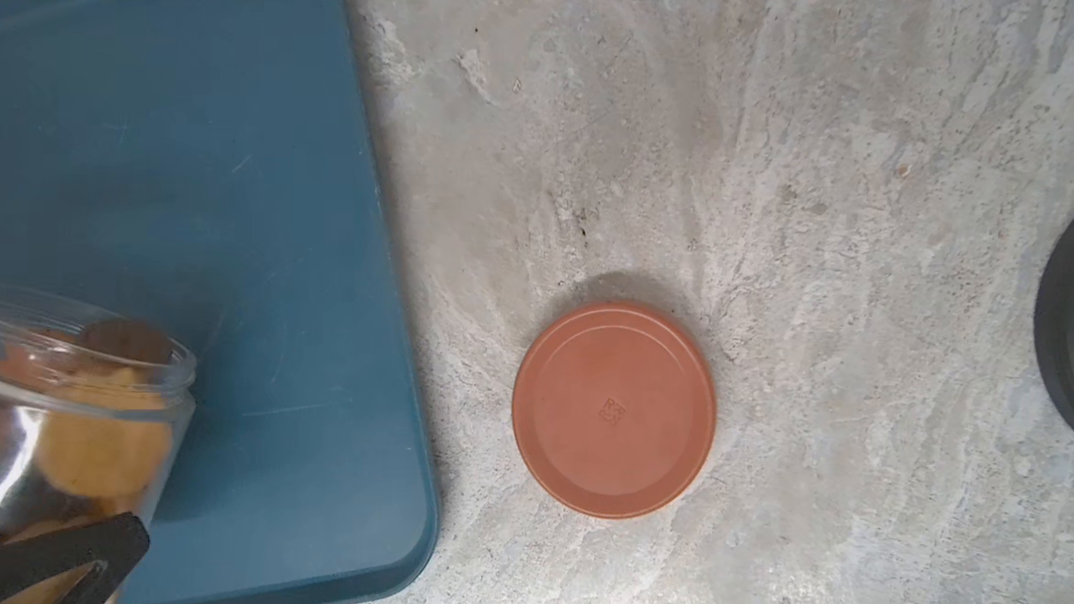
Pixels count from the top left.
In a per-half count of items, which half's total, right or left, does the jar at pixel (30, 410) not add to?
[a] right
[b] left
a
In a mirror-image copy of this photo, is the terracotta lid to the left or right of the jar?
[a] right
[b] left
b
